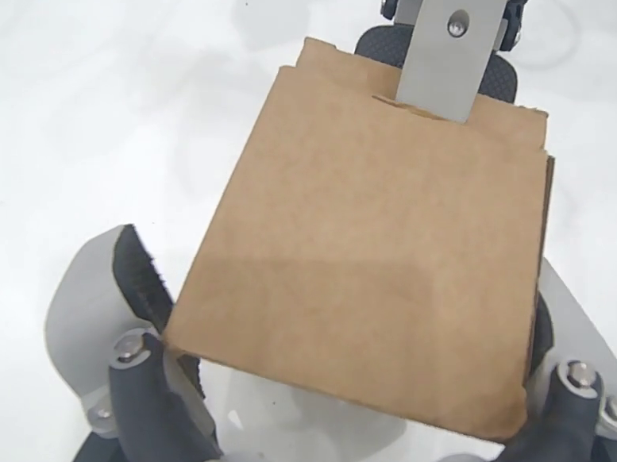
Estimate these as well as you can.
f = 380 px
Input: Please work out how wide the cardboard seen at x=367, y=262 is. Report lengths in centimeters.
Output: Best guess: 8.2 cm.
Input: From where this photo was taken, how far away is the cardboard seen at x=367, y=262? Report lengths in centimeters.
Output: Approximately 9.2 cm.
